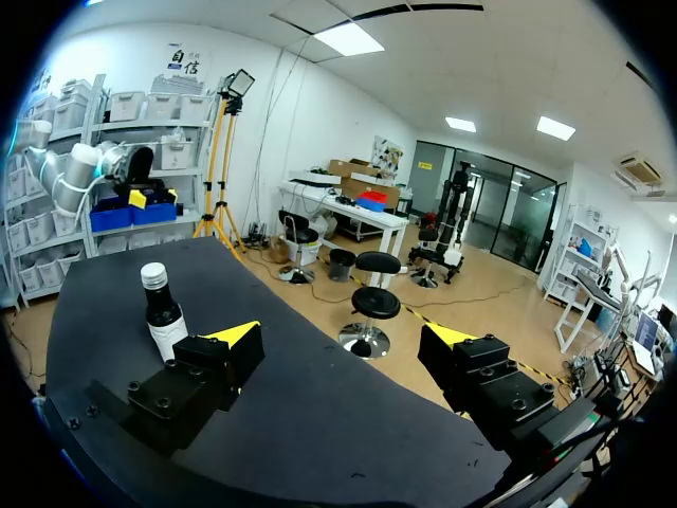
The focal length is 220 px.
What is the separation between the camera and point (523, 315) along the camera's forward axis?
1.99 meters

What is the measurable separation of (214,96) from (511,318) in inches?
145.54

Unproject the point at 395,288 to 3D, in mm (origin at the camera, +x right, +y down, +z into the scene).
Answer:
(538, 359, 2321)

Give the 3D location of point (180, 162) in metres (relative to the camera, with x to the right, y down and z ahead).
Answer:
(-1.315, -0.738, 1.315)

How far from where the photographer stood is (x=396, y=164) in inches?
175.16

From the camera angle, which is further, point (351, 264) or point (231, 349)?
point (351, 264)

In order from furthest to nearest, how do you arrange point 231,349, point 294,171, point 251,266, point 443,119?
point 443,119 > point 294,171 > point 251,266 > point 231,349

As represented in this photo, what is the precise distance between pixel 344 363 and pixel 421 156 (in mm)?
5448

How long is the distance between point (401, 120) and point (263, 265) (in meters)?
3.99

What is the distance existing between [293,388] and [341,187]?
2917 mm

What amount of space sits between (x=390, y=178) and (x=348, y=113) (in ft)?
6.13

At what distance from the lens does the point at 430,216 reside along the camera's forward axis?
4.79 metres

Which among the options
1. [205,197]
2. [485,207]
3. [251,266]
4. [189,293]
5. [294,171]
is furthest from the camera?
[485,207]

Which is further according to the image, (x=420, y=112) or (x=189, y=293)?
(x=420, y=112)

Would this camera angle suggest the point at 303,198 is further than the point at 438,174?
No

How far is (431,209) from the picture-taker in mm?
4945

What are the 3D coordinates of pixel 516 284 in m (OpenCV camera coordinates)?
(2.846, 0.487, 2.862)

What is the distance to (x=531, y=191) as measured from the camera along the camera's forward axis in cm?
334.6

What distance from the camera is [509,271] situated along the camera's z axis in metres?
3.38

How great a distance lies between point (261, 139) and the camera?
2.21 m

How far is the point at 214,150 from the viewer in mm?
1440

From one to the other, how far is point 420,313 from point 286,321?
1711mm

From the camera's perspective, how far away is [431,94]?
8.282 feet
